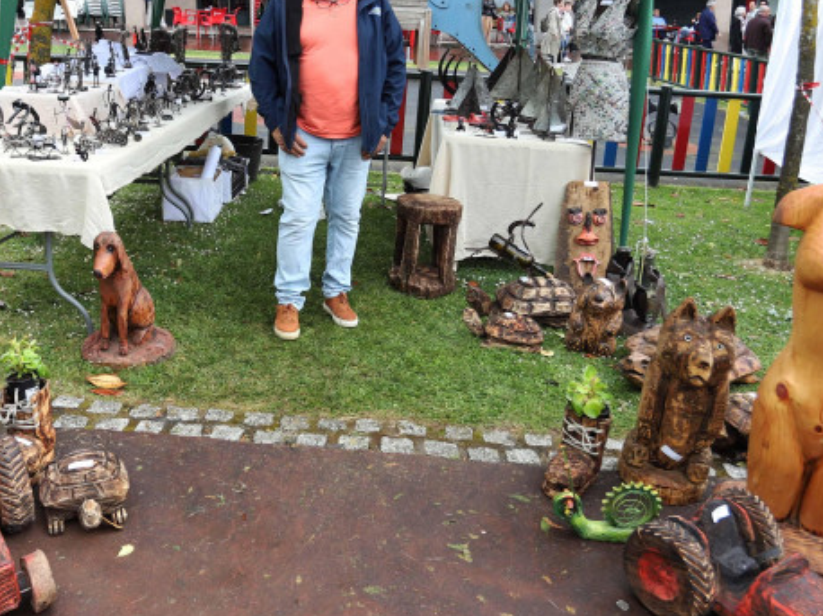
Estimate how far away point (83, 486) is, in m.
2.904
